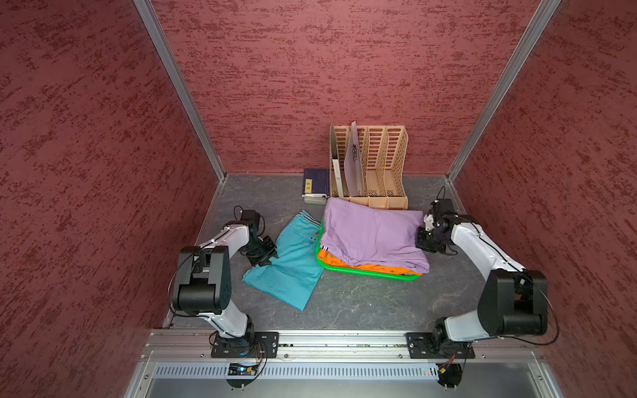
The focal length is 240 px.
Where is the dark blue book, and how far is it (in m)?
(317, 179), 1.218 m
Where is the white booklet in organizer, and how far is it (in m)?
(337, 176), 0.926 m
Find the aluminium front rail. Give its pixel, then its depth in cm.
(510, 364), 77.3 cm
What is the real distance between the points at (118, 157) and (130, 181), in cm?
7.3
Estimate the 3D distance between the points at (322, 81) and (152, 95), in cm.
56.6
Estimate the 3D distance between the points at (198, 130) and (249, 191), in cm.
34.2
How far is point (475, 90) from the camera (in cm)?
92.9
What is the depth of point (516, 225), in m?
0.850
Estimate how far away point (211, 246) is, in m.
0.519
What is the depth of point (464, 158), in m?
1.153
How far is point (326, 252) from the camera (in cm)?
81.8
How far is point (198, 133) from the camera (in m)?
1.039
